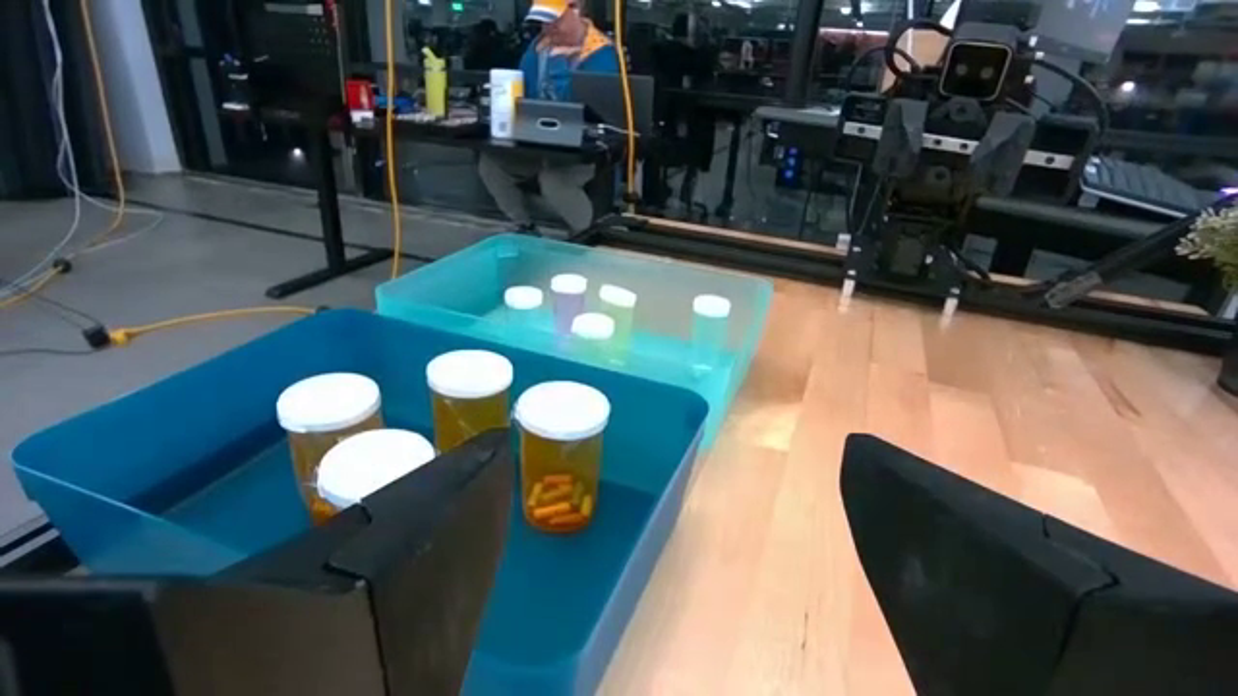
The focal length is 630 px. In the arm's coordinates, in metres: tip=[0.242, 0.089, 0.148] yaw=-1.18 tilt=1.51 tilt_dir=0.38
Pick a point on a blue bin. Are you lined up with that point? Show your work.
Blue bin: pixel (157, 476)
Going straight down, the gripper lands: below the image
Offset right in the image ~ -0.234 m
Offset up in the image ~ 0.169 m
Image right, in the arm's axes = (cos(yaw), sin(yaw)) = (cos(-1.18), sin(-1.18)) = (0.381, -0.925)
Image up, in the arm's axes = (-sin(yaw), cos(yaw)) = (0.925, 0.381)
Move = offset right * image right + offset up * image up = -0.234 * (0.381, -0.925) + 0.169 * (0.925, 0.381) = (0.067, 0.281) m
Target = tip + move = (0.242, 0.089) + (0.067, 0.281) = (0.309, 0.370) m
Distance to move = sqrt(0.067**2 + 0.281**2) = 0.289 m
Lined up (within 0.02 m)? 0.289 >= 0.02, so no
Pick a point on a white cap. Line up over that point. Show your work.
White cap: pixel (333, 399)
Going straight down, the gripper lands: below the image
Offset right in the image ~ -0.142 m
Offset up in the image ~ 0.172 m
Image right, in the arm's axes = (cos(yaw), sin(yaw)) = (cos(-1.18), sin(-1.18)) = (0.381, -0.925)
Image up, in the arm's axes = (-sin(yaw), cos(yaw)) = (0.925, 0.381)
Move = offset right * image right + offset up * image up = -0.142 * (0.381, -0.925) + 0.172 * (0.925, 0.381) = (0.105, 0.197) m
Target = tip + move = (0.242, 0.089) + (0.105, 0.197) = (0.347, 0.286) m
Distance to move = sqrt(0.105**2 + 0.197**2) = 0.223 m
Lined up before moving (within 0.02 m)? 0.223 >= 0.02, so no
